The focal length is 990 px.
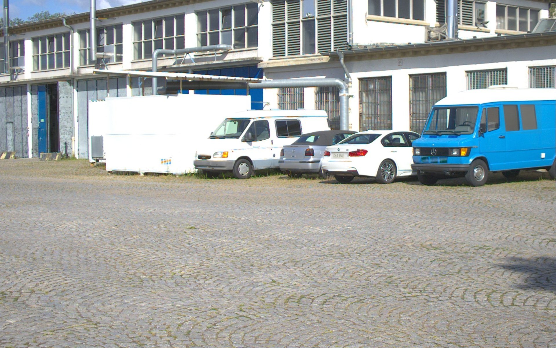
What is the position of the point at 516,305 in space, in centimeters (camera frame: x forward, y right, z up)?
(907, 220, -122)

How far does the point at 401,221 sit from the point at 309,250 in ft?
12.6

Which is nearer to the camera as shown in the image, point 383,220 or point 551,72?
point 383,220

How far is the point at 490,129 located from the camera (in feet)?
79.9

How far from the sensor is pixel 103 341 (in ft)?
24.3

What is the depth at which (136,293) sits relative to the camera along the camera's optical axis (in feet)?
31.1

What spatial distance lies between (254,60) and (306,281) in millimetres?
31183

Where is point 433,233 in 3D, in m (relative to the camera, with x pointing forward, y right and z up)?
(14.35, 2.28, -0.91)

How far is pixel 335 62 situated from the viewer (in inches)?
1473

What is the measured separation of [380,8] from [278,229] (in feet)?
79.2

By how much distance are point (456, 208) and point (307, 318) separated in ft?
32.3

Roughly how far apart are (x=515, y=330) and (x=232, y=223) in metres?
7.67

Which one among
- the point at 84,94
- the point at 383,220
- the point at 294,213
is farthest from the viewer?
the point at 84,94

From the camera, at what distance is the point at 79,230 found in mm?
14424

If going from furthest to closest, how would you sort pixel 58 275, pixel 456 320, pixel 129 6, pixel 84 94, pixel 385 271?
pixel 84 94 > pixel 129 6 > pixel 385 271 > pixel 58 275 > pixel 456 320

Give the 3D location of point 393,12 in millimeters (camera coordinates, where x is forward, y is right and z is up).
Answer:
(37116, 4399, 5876)

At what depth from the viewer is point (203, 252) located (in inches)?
470

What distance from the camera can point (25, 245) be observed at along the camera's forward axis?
12878 mm

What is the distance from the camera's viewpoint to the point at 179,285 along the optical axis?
9.93m

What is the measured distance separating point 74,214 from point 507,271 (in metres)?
8.76

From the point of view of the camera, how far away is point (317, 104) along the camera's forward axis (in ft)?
126

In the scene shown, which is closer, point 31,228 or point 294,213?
point 31,228

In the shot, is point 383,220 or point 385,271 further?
point 383,220
